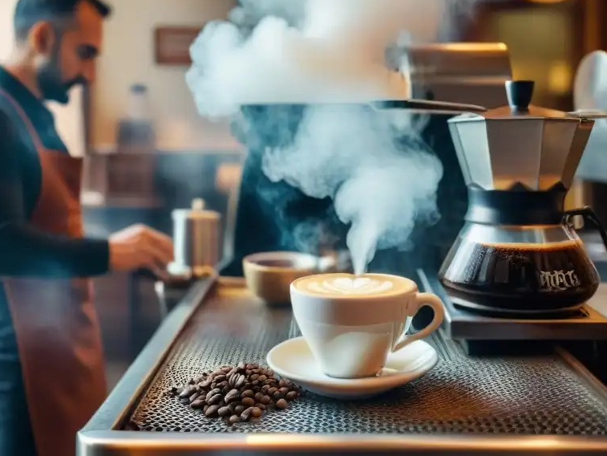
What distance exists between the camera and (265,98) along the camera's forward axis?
142cm

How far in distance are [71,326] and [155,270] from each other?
9.7 inches

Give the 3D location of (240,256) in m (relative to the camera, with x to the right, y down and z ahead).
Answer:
(-0.14, 0.06, 1.56)

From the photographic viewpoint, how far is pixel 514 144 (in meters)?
0.96

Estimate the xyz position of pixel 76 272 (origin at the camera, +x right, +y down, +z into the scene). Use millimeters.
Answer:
(-530, 104, 1699)

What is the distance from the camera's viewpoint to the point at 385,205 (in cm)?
129

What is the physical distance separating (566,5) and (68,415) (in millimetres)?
3719

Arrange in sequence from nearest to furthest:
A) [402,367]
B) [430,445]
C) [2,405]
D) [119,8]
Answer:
[430,445]
[402,367]
[2,405]
[119,8]

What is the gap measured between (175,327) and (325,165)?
439 millimetres

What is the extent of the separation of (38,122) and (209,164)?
2.35 meters

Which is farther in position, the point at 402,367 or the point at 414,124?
the point at 414,124

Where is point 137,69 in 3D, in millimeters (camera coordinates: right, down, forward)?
(-968, -924, 4230)

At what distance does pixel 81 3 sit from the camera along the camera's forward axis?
190 cm

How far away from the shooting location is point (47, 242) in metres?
1.63

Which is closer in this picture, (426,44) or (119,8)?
(426,44)

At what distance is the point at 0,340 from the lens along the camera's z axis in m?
1.70

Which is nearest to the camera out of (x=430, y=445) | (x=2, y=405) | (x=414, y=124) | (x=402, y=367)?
(x=430, y=445)

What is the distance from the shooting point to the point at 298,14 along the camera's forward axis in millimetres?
1616

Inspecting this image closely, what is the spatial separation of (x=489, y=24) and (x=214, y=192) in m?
1.91

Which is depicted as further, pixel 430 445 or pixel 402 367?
pixel 402 367

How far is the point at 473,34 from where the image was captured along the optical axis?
4305mm

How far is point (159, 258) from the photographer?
180 cm

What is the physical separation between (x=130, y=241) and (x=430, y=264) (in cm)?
78
